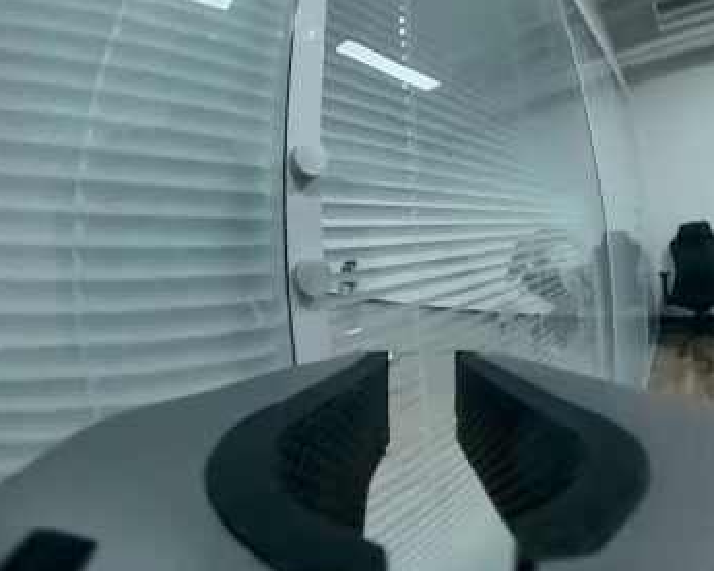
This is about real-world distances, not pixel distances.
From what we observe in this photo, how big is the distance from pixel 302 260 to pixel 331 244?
49 mm

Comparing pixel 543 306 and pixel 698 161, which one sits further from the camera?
pixel 698 161

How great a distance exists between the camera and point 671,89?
179.2cm

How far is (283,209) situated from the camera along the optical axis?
26.1cm

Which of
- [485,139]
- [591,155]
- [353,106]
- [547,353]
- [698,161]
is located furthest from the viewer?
[698,161]

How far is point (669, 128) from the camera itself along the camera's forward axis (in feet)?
6.38

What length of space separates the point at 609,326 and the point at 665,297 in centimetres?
242.8

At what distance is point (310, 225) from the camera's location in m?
0.27

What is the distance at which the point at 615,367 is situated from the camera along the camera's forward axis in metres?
1.02

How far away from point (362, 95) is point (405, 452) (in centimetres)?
42.6

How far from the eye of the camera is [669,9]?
123.1 centimetres

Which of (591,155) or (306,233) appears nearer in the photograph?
(306,233)

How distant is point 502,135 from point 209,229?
0.53 metres

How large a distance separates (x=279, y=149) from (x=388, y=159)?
0.14 meters

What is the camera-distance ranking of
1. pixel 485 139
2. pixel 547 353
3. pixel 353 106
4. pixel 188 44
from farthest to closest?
1. pixel 547 353
2. pixel 485 139
3. pixel 353 106
4. pixel 188 44

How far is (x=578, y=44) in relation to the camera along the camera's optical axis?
984 millimetres

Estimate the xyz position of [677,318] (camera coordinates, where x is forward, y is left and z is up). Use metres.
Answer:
(2.246, -3.168, -0.585)

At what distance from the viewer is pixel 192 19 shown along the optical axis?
0.21 metres

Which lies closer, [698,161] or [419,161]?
[419,161]

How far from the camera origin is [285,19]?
0.24 metres

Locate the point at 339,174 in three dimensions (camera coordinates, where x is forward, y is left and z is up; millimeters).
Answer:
(308, 21, 112)

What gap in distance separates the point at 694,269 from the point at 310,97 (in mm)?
3671

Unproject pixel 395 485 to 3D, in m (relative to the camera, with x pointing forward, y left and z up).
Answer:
(0.362, -0.036, -0.241)
